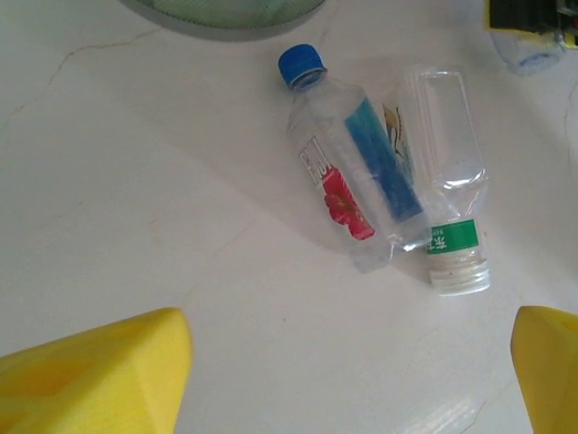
If the robot moves its gripper to the right, does the gripper move away from the blue cap at pixel (300, 59)?
1: No
2: Yes

2

The blue cap at pixel (300, 59) doesn't move. Which direction in the frame, up or down, does the blue label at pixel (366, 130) have to travel to reach it?
1: down
2: up

2

Which sideways direction should the gripper take to line up with the blue label?
1: left
2: right

2

From the gripper's point of view, is the blue-capped bottle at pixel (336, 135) more than 2 cm off center from its aim line?
1: No
2: Yes

2

